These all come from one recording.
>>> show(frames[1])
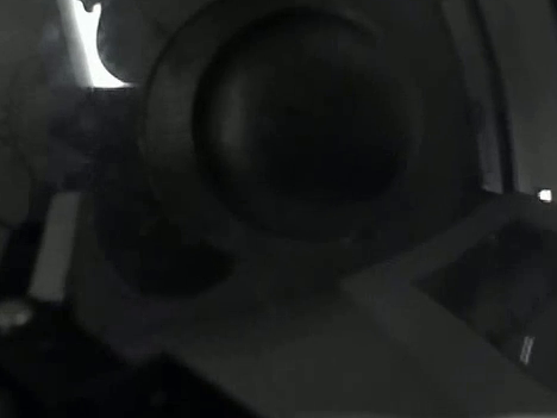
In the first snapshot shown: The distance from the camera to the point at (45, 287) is 12.2 cm.
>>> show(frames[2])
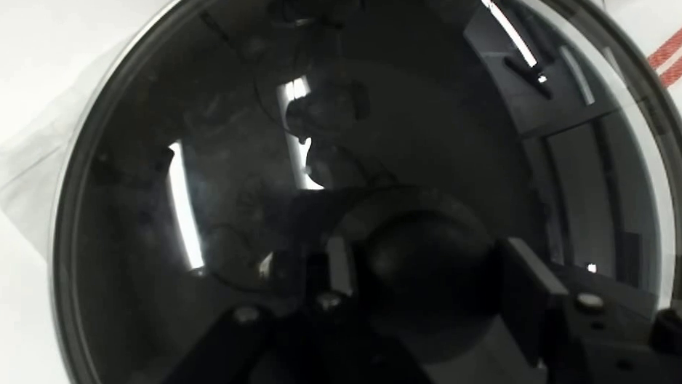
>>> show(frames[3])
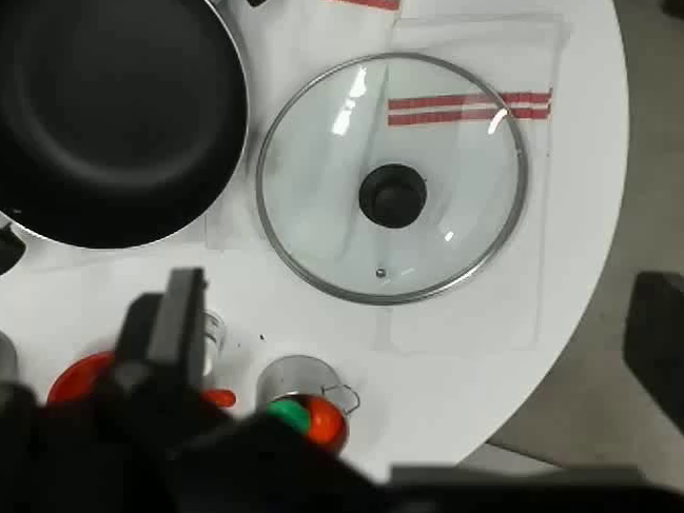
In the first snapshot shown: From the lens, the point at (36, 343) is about 10.9 cm away.
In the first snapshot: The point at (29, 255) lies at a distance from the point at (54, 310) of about 2.0 cm.
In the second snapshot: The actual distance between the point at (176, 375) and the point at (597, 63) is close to 18.7 cm.
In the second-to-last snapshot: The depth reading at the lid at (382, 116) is 20.2 cm.
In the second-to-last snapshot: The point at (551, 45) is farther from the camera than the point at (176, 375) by 11.1 cm.
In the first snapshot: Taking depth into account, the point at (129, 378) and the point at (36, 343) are 1.9 cm apart.
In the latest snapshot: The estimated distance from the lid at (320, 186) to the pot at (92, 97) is 22.3 cm.
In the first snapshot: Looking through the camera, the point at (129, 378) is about 9.7 cm away.
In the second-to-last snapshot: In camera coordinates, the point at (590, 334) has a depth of 11.0 cm.
